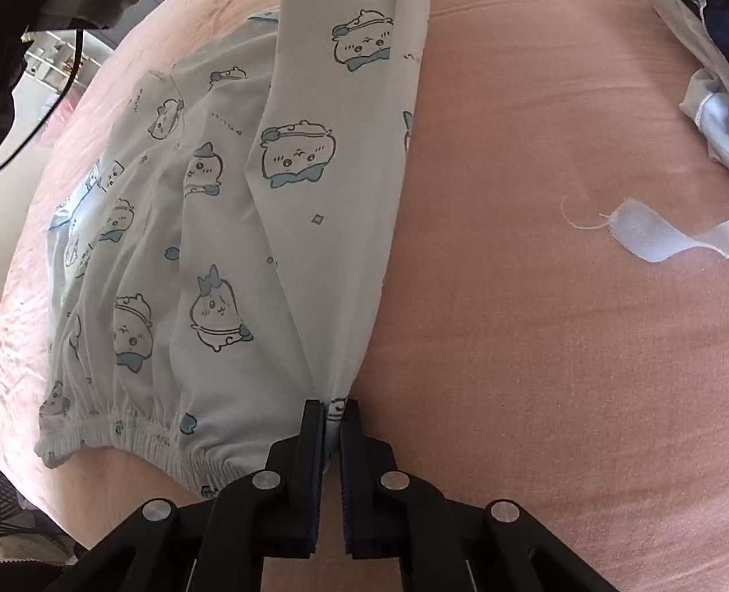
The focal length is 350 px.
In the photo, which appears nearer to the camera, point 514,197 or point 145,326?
point 514,197

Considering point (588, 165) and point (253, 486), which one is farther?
point (588, 165)

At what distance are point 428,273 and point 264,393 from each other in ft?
0.245

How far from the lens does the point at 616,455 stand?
0.264 feet

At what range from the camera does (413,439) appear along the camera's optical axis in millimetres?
111

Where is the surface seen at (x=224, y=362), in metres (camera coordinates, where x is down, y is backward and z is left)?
(0.026, -0.132, 0.055)

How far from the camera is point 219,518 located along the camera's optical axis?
5.8cm

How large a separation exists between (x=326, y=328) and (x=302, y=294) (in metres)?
0.016

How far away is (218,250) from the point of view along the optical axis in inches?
5.74

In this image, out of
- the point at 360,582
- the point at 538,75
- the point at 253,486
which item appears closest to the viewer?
the point at 253,486

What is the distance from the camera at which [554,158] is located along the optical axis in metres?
0.117

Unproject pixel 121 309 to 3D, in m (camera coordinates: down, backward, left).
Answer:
(0.005, -0.159, 0.130)

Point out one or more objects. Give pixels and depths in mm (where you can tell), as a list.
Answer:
- pink bed [535, 350]: 102 mm
- white cloth strip [679, 240]

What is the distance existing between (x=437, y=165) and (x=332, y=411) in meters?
0.104

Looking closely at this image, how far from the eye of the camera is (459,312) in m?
0.118

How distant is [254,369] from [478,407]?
82mm

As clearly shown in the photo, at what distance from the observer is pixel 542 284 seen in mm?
107

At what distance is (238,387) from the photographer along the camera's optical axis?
0.127m
